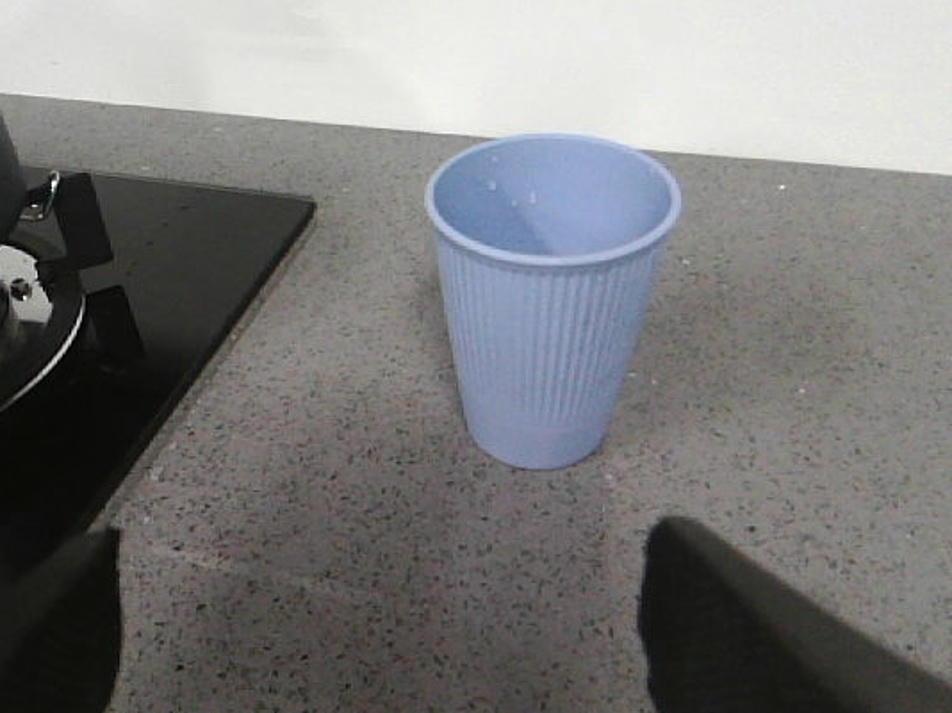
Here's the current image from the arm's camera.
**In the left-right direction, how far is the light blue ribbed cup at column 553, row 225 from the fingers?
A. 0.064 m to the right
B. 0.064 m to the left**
A

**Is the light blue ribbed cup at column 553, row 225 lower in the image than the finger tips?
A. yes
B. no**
B

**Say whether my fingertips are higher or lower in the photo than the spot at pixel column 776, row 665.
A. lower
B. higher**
B

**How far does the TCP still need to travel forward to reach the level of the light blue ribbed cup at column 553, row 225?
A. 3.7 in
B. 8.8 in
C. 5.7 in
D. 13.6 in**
B

